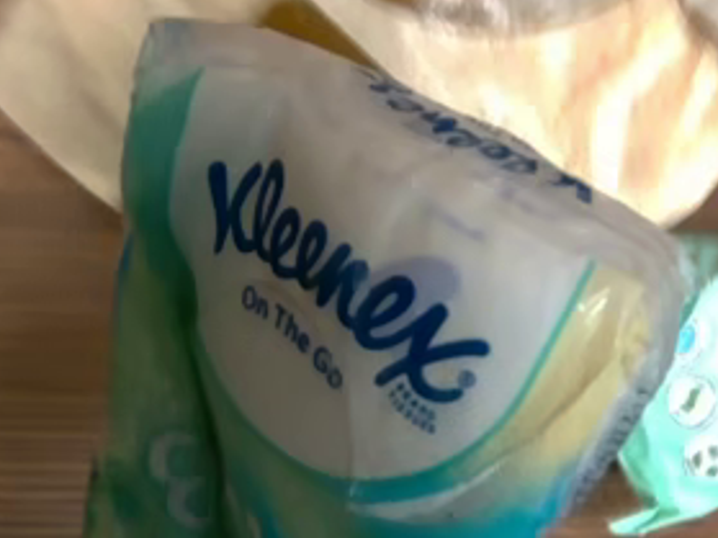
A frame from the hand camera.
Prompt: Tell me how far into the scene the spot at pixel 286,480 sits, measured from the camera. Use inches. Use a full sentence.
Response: From the viewpoint of this photo, the spot at pixel 286,480 is 2.9 in away.

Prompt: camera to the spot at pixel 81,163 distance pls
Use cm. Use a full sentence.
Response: The spot at pixel 81,163 sits 18.9 cm from the camera.

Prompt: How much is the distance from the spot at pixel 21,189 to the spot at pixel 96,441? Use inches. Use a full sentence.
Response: The distance separating the spot at pixel 21,189 and the spot at pixel 96,441 is roughly 2.6 in.

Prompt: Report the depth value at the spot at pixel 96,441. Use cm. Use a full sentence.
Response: Looking through the camera, the spot at pixel 96,441 is about 20.8 cm away.

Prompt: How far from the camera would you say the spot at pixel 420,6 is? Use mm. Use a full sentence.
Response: The spot at pixel 420,6 is at a depth of 164 mm.

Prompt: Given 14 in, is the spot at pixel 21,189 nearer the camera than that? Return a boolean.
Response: true

